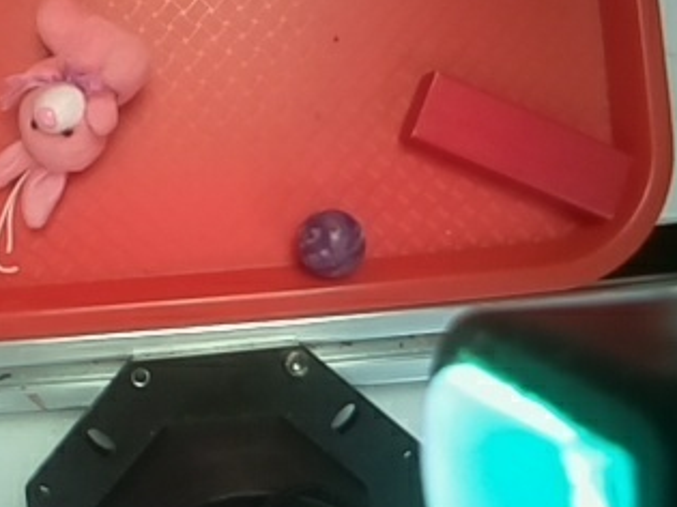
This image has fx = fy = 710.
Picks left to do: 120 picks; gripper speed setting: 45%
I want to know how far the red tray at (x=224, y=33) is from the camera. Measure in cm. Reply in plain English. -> I'd estimate 27.8 centimetres.
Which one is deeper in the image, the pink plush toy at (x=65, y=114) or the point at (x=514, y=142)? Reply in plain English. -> Probably the point at (x=514, y=142).
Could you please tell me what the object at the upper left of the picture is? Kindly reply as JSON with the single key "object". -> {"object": "pink plush toy"}
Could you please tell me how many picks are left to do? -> 120 picks
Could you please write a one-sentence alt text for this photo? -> A red tray holds a pink plush toy, a purple ball and a red block, with dark equipment in the foreground.
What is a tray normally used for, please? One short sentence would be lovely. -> A tray is normally used for holding or carrying several items together.
